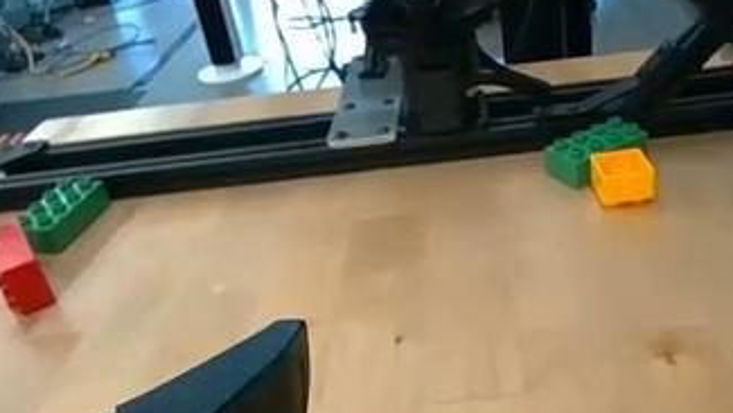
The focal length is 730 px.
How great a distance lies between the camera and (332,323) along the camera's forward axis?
0.389m

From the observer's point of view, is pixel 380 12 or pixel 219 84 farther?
pixel 219 84

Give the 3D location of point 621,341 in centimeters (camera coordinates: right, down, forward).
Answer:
(12.2, 6.5, 33.4)

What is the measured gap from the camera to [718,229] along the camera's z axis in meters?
0.397

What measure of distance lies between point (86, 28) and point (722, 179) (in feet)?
15.098

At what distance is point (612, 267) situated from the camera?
0.384 m

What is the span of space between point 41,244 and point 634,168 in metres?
0.383

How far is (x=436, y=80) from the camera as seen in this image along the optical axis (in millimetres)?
502

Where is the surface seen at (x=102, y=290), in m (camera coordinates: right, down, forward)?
(-0.155, 0.051, 0.459)

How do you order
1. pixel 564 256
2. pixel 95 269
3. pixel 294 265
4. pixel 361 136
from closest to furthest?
pixel 564 256 → pixel 294 265 → pixel 95 269 → pixel 361 136

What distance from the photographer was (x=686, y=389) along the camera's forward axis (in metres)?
0.299

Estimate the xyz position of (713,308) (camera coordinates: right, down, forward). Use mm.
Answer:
(172, 50, 340)

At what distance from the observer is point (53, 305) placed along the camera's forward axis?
1.488 feet

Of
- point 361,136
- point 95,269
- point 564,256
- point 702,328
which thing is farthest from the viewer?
point 361,136

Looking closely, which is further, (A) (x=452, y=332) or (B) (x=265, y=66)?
(B) (x=265, y=66)

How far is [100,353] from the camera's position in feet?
1.327

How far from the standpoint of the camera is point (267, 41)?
354.8cm

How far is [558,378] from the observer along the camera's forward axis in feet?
1.055

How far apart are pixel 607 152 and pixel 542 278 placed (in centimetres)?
11.5

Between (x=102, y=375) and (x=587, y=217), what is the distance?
0.281 meters

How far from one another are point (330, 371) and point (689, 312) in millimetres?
178

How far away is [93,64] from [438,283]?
3802mm
